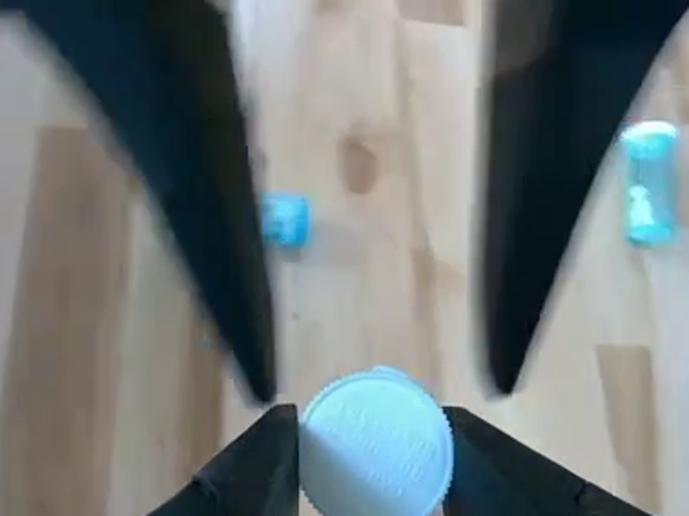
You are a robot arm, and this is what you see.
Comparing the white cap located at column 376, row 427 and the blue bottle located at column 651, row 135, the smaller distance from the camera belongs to the white cap.
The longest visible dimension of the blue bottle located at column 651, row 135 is 6.8 cm.
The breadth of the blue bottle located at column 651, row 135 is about 2.9 cm.
